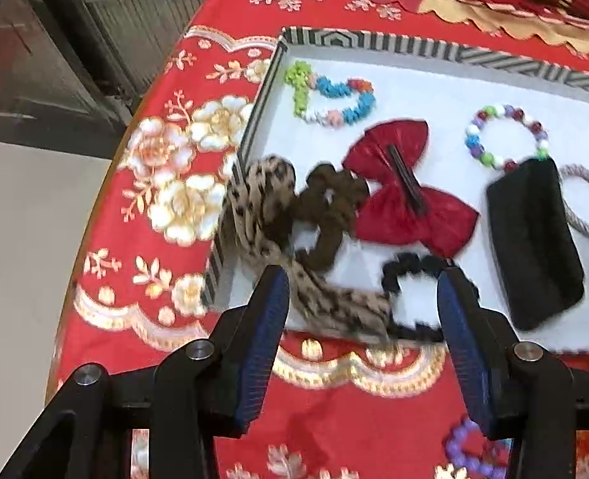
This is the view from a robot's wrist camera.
- distance from camera to the striped-rim tray at <429, 49>: 11 inches
- the spot at pixel <227, 327> depth from viewpoint: 4 inches
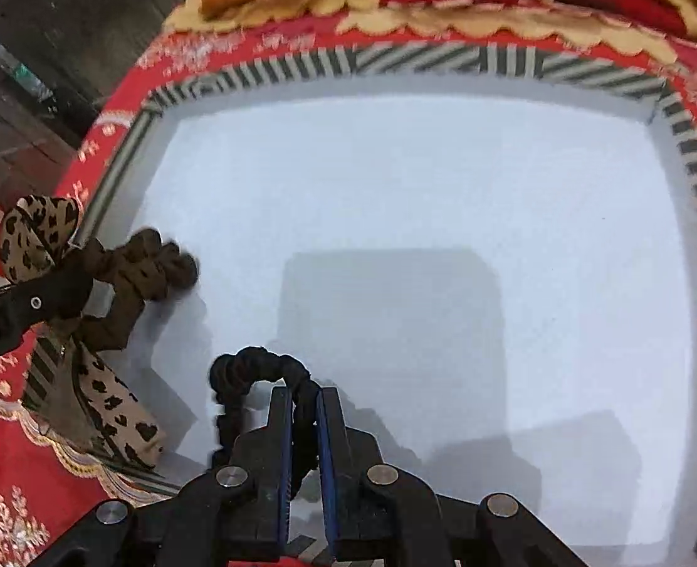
- distance from camera to the spot at pixel <550, 336>: 5 inches
- the black scrunchie at <261, 365> depth from viewpoint: 6 inches
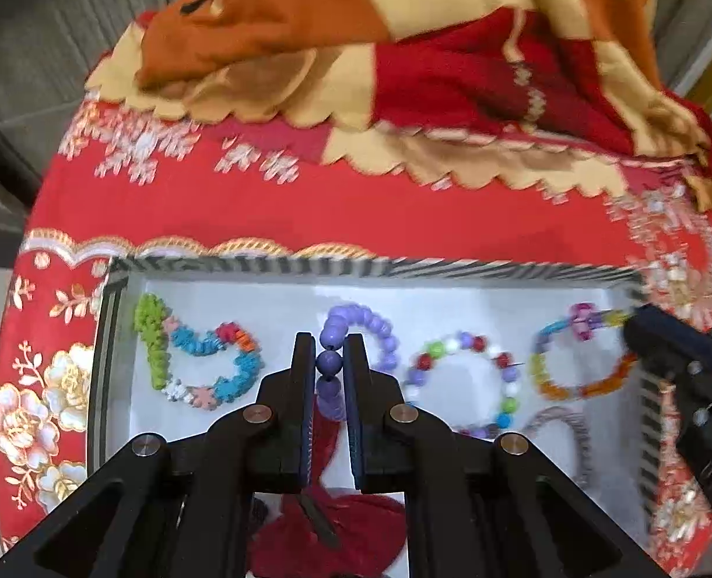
- distance from camera to the spot at pixel <126, 339>: 7 inches
- the spot at pixel <500, 187> depth from viewpoint: 9 inches
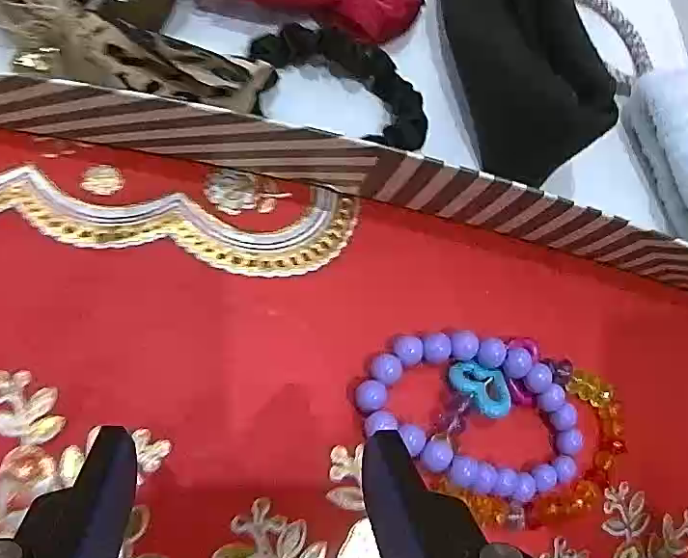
- distance from camera to the red tablecloth at <81, 309>: 6 inches
- the spot at pixel <360, 159> depth from viewpoint: 7 inches
